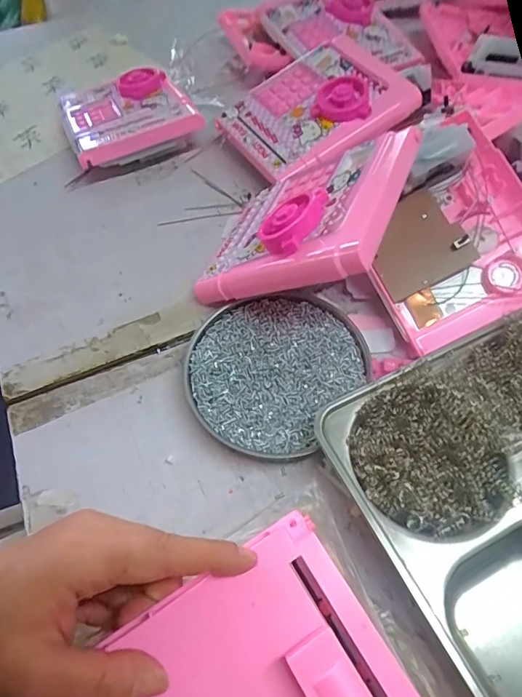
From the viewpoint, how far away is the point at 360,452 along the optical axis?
297 millimetres

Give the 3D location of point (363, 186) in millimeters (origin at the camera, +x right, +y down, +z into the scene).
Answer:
(67, -106, 309)

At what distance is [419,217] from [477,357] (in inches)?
4.88

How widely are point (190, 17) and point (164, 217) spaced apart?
1.546 ft

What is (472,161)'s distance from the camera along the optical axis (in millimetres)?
376

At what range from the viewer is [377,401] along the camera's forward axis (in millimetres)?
313

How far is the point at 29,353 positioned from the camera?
0.379m

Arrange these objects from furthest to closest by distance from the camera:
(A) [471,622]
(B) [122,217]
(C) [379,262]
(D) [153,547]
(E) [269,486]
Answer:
1. (B) [122,217]
2. (C) [379,262]
3. (E) [269,486]
4. (A) [471,622]
5. (D) [153,547]

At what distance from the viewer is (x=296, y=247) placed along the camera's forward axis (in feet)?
1.018

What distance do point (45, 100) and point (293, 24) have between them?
326mm

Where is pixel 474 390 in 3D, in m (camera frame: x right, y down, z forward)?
(0.140, 0.027, 0.309)

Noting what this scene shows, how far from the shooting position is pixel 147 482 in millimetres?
331

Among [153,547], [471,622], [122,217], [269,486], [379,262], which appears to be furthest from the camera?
[122,217]

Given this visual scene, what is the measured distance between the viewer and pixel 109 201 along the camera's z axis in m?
0.474

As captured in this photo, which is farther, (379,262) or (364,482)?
(379,262)

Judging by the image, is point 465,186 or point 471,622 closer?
point 471,622

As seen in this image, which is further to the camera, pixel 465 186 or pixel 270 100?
pixel 270 100

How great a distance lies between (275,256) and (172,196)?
0.669 ft

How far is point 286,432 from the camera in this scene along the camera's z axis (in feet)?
1.090

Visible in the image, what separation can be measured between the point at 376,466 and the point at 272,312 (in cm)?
14.9

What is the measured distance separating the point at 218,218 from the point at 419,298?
206 millimetres

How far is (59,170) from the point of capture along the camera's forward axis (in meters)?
0.500

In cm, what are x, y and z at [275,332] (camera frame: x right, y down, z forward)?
(1.1, -1.3, 37.1)
